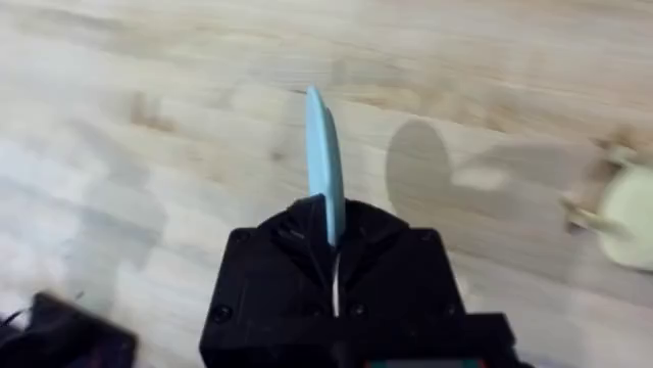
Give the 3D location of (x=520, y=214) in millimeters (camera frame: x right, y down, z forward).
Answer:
(196, 37, 386)

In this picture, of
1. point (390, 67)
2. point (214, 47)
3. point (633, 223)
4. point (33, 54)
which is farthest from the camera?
point (33, 54)

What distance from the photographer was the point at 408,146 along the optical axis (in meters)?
0.42

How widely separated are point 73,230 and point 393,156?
1.630 feet

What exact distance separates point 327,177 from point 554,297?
33.1cm

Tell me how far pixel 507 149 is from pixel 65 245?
0.64 meters

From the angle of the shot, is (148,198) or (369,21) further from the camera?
(148,198)

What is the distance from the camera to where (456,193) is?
404 millimetres

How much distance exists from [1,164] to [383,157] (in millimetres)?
636

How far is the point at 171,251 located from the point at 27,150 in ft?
1.05

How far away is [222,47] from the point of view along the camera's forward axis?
0.49 m

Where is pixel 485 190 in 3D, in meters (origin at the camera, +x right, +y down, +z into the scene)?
(0.163, 0.013, 0.396)

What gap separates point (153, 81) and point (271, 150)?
21.1 cm

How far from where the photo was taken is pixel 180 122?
20.16 inches

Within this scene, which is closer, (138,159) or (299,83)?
(299,83)

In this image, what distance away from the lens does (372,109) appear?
43.1cm

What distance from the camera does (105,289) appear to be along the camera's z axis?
0.55 m

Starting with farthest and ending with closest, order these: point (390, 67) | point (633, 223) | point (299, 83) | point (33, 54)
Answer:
point (33, 54) → point (299, 83) → point (390, 67) → point (633, 223)

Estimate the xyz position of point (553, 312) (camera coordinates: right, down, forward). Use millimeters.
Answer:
(226, 135, 378)

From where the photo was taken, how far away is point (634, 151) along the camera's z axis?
1.132ft

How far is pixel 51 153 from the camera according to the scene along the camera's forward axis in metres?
0.58

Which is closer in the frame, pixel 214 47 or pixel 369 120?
pixel 369 120

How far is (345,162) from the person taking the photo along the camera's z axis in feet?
1.45
